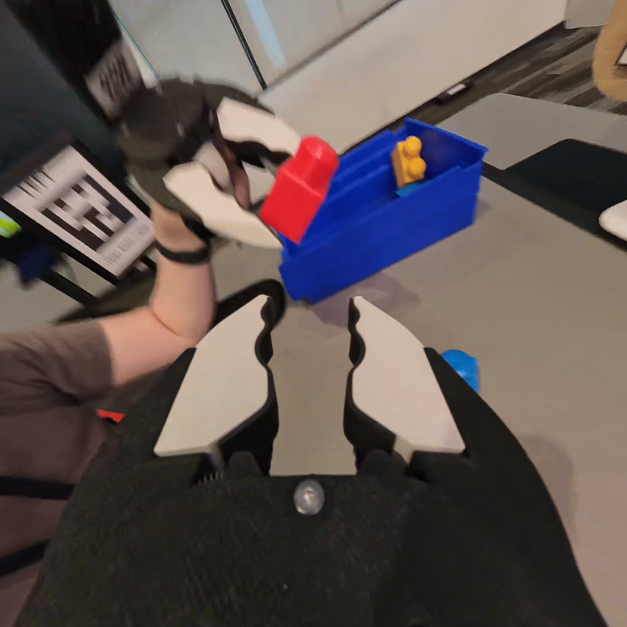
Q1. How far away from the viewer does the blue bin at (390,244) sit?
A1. Approximately 14.5 in.

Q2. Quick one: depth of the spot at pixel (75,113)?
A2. Approximately 39.6 in.

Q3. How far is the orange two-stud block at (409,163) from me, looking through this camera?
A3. Approximately 17.1 in.

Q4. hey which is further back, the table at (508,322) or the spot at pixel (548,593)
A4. The table at (508,322).

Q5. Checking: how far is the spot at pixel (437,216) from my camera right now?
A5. Approximately 13.7 in.

